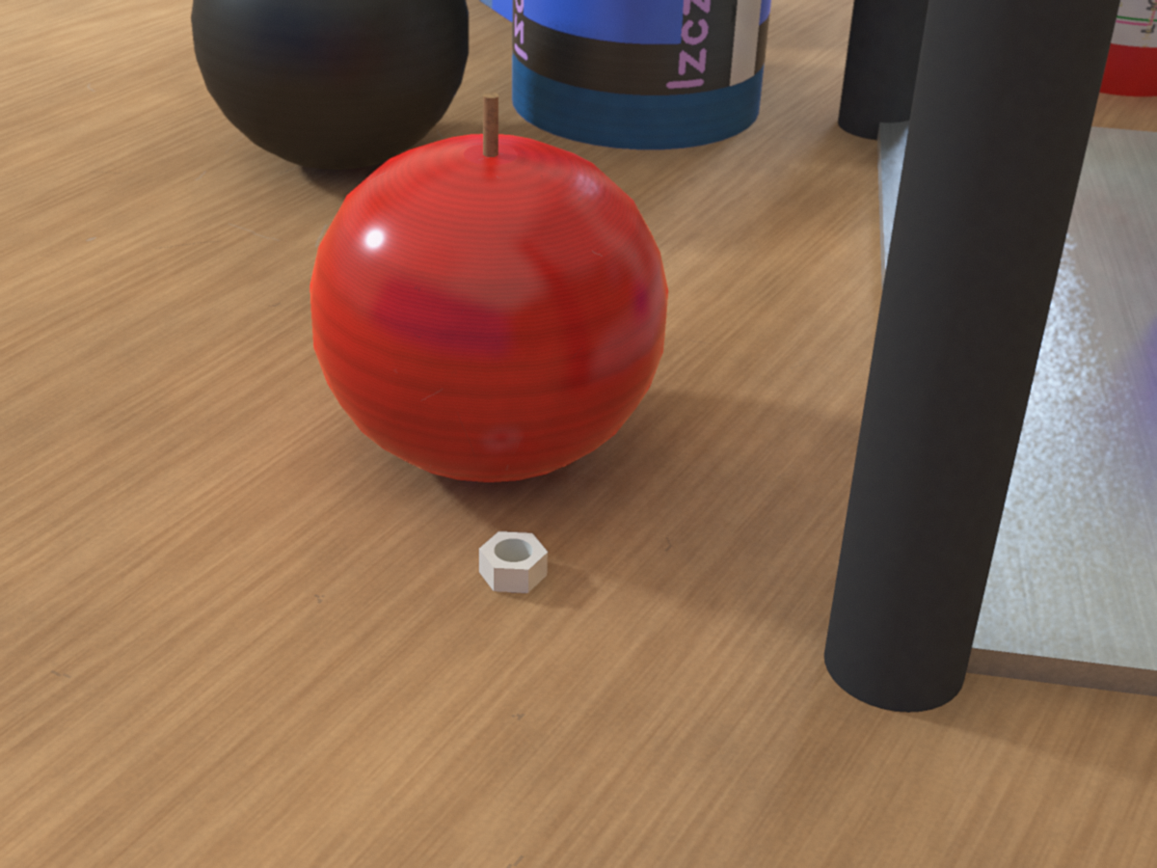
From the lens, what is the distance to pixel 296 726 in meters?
0.221

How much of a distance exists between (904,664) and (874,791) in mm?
19

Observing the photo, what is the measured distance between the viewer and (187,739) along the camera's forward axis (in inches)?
8.57

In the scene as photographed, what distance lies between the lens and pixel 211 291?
1.081ft

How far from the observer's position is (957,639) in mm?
222

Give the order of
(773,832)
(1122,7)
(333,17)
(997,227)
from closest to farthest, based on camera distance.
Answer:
(997,227) → (773,832) → (333,17) → (1122,7)

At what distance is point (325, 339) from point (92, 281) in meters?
0.103

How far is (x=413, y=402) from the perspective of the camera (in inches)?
9.63

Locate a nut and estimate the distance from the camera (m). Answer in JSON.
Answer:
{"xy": [513, 562], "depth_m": 0.246}

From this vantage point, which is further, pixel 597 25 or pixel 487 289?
pixel 597 25

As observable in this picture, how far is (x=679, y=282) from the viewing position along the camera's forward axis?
1.118 feet

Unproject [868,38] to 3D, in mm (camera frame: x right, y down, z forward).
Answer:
(76, -104, 402)

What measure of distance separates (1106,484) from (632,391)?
8.7 centimetres

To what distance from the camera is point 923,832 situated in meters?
0.208

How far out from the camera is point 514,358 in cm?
23.9

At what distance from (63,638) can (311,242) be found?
0.140m

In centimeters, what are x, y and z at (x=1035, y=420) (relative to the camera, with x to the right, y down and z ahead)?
(8.6, -0.3, 28.8)
